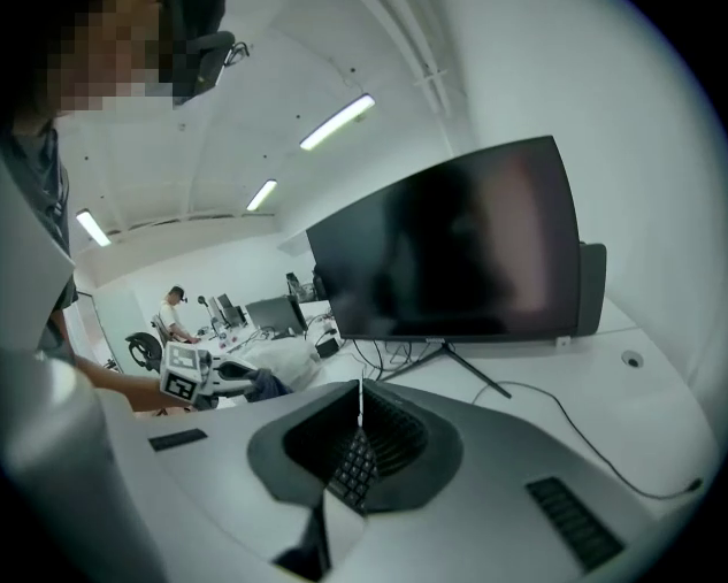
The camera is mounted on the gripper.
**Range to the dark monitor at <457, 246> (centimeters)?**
30.2 centimeters or so.

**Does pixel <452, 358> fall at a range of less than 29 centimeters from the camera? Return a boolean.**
False

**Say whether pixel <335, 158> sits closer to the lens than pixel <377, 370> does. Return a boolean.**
False

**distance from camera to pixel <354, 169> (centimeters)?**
Roughly 295.8 centimeters.

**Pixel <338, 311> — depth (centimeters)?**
Maybe 53.0 centimeters.

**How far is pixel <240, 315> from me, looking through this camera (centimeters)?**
About 167.0 centimeters.

